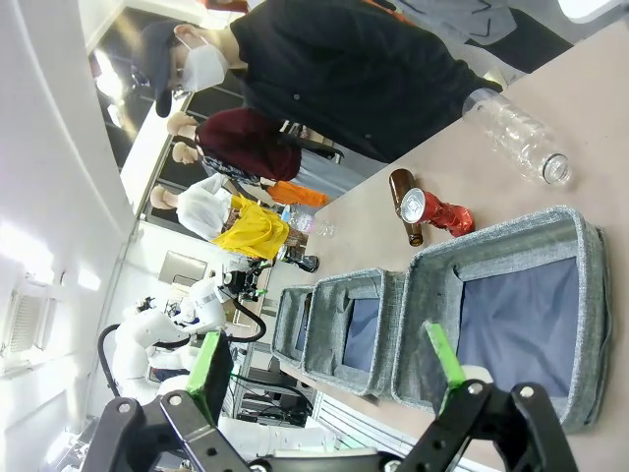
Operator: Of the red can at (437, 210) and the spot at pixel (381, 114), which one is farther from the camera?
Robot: spot at pixel (381, 114)
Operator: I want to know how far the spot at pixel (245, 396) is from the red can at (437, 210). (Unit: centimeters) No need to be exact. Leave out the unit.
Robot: 230
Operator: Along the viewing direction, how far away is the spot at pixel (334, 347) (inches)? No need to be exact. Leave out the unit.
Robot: 32
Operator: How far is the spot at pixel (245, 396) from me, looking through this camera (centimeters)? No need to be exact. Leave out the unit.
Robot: 236
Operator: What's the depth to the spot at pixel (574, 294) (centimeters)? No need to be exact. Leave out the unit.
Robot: 32
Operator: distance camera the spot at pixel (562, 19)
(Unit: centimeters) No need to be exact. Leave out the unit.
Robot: 95
